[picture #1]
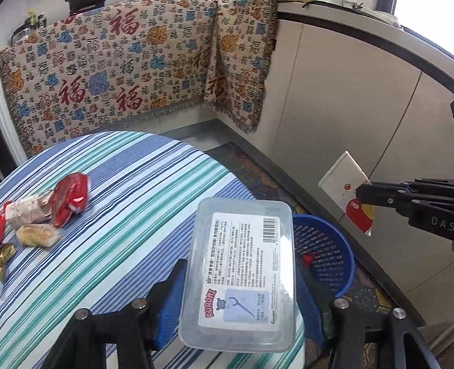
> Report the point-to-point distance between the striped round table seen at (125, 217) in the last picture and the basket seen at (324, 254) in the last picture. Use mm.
513
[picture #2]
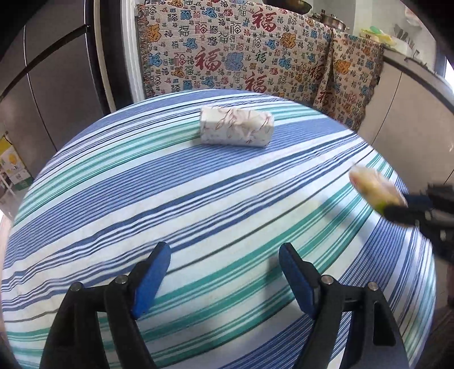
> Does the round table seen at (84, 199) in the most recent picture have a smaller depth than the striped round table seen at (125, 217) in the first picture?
Yes
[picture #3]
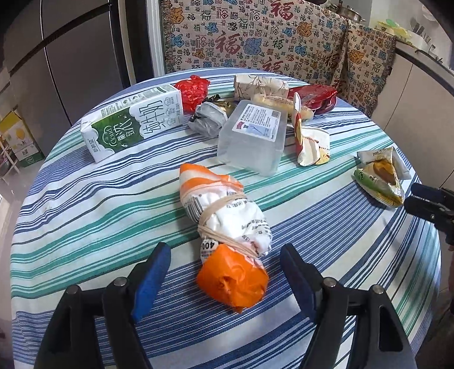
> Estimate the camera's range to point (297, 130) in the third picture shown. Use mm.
175
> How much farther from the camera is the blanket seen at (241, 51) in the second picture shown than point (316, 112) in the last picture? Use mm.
323
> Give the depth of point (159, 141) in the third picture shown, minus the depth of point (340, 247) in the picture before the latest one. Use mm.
70
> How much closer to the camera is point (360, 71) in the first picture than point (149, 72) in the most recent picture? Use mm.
205
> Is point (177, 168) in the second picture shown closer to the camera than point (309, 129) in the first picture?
Yes
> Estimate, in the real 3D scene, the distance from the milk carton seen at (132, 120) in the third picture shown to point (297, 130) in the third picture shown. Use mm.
174
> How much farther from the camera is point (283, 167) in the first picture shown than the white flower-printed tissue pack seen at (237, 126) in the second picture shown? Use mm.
666
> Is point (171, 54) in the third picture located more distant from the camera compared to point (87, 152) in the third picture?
Yes
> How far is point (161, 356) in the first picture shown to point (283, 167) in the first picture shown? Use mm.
796
